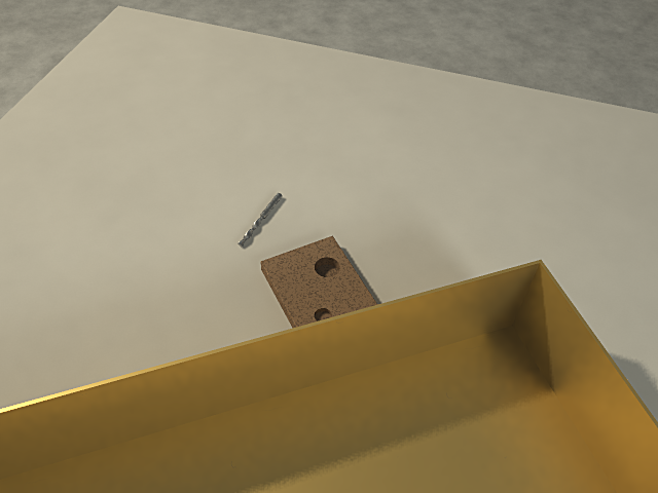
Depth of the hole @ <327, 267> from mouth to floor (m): 0.008
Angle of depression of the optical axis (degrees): 50
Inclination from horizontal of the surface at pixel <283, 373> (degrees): 90
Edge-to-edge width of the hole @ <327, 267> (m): 0.017
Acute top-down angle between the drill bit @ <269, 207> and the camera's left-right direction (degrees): 63
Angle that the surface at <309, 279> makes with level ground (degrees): 0
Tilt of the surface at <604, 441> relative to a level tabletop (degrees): 90
